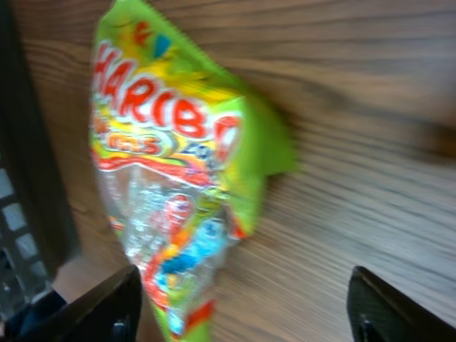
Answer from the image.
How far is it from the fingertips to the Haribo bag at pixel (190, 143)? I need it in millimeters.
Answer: 66 millimeters
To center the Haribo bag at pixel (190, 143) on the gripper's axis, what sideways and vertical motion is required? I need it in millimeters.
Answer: 23 millimeters left, 25 millimeters up
